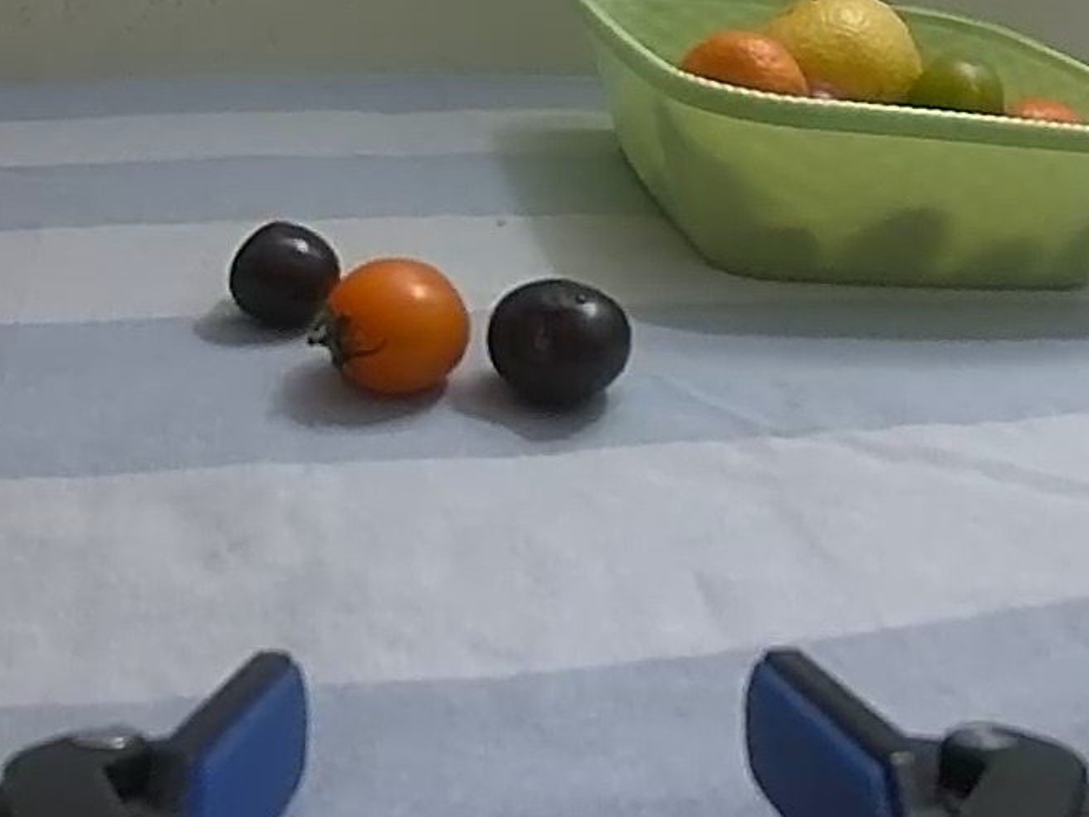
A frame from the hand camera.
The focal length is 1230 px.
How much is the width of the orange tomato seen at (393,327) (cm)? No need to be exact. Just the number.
3
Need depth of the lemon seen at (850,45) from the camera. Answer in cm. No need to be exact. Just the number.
35
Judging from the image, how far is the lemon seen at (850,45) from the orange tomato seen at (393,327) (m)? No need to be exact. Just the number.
0.18
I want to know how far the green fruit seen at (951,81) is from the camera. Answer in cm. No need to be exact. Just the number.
35
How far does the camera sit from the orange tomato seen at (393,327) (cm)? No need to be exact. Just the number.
25
